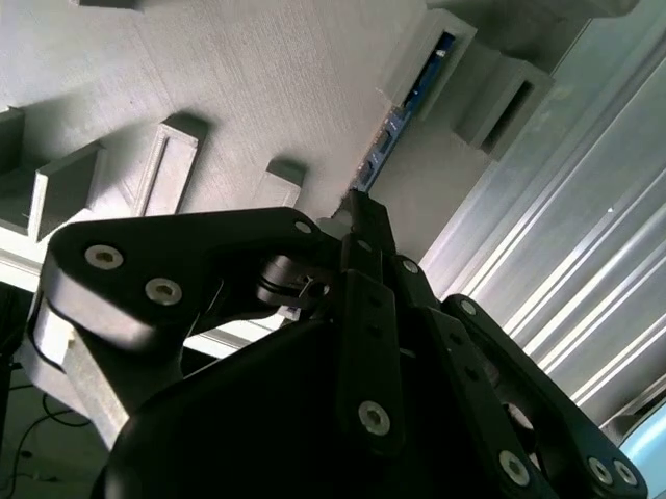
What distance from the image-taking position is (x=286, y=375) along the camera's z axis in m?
0.075

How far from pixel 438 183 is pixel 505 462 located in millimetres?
143

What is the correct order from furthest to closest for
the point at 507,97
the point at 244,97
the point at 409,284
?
the point at 244,97 > the point at 507,97 > the point at 409,284

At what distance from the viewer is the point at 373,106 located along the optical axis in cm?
17.6

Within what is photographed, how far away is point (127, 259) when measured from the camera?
78 millimetres

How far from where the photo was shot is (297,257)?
0.365 ft

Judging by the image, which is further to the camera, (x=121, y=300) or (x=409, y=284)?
(x=409, y=284)

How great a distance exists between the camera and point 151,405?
61 mm

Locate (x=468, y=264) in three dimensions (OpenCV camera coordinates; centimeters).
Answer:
(7.4, 1.0, 22.2)

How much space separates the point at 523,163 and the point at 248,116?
130 millimetres

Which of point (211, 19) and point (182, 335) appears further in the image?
point (211, 19)

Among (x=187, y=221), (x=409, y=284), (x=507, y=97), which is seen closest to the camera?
(x=187, y=221)

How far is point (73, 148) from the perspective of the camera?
0.184 meters

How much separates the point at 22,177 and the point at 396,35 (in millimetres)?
174

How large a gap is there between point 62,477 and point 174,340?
1894 mm

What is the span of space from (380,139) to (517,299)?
0.426 feet

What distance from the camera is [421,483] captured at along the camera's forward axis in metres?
0.067

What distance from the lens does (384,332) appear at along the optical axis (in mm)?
89

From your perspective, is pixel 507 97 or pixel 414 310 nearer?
pixel 414 310

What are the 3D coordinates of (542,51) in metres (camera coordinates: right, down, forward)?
(0.087, -0.080, 0.167)

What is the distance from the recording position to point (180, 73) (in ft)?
0.551

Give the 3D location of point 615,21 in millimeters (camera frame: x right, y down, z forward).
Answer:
(115, -92, 166)

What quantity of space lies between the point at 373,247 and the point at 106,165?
0.136 metres
